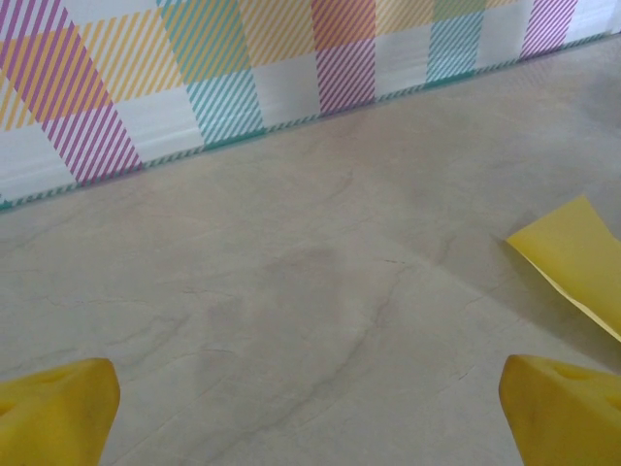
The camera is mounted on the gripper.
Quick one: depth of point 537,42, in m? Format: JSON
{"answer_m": 0.612}
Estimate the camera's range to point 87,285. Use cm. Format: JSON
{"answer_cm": 36.9}
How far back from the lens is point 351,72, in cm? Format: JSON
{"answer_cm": 53.5}
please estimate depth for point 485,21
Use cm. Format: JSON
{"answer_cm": 55.6}
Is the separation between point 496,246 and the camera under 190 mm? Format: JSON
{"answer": false}
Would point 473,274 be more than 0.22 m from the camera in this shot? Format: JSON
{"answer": true}
